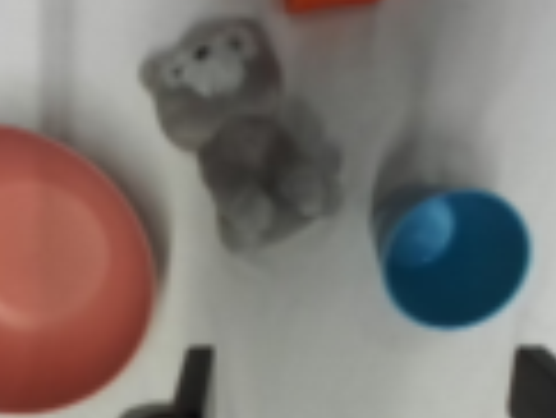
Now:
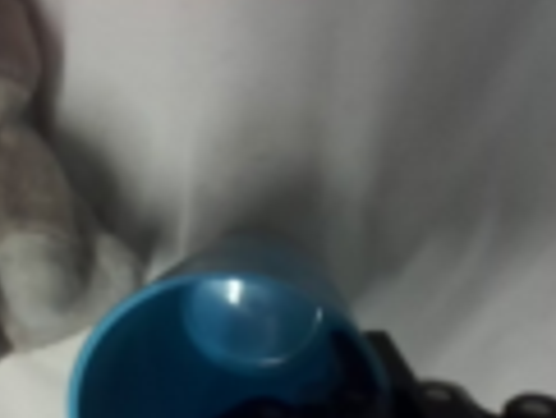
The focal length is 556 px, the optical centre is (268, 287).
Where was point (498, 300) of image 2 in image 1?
hidden
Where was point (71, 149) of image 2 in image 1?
[279, 135]
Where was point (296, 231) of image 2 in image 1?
[400, 177]
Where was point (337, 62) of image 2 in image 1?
[424, 87]
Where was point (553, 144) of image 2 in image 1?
[530, 126]
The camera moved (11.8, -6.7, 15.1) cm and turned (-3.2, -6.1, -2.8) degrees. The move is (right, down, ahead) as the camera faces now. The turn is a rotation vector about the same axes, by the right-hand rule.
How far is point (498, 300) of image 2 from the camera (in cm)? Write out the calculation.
Match in image 1: hidden, so can't triangulate
Depth ≈ 19.8 cm
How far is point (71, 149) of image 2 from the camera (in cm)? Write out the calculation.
Match in image 1: (279, 135)
Lens distortion: small
With the camera's turn undone = (279, 135) rotated by (3.2, 6.1, 2.8) degrees = (348, 102)
Parallax in x = 348 - 71 = 277 px
Pixels from centre = 348 - 268 = 80 px
Depth = (focal length · move right - pixels from centre · move ahead) / parallax = (556 · 11.8 - 80 · 15.1) / 277 = (6560.8 - 1208) / 277 = 5352.8 / 277 = 19.3 cm
